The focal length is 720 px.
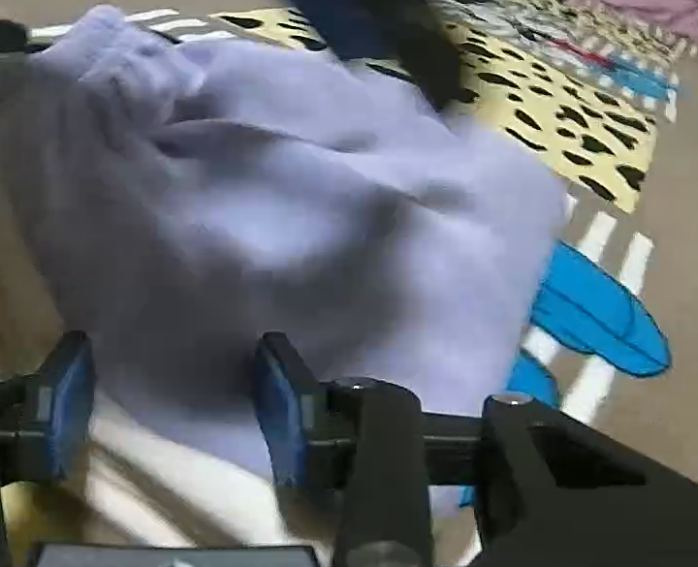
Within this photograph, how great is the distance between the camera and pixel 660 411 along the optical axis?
0.25 meters

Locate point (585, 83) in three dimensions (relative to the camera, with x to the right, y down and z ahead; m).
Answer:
(0.223, -0.172, 0.621)

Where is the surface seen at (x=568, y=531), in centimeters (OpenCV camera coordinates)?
(2.3, 2.5, 6.6)

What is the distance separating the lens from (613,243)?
0.35 metres

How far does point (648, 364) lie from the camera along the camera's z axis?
27.2 centimetres

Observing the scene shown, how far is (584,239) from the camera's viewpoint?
1.138 ft

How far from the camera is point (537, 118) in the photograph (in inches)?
18.95

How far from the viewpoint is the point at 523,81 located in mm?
555

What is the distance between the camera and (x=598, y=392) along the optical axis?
0.25 m

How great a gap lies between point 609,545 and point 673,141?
22.14 inches

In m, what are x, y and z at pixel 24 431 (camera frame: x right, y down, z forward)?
(-0.042, 0.021, 0.087)

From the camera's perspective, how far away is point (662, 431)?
240mm

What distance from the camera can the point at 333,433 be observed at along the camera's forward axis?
0.319 ft
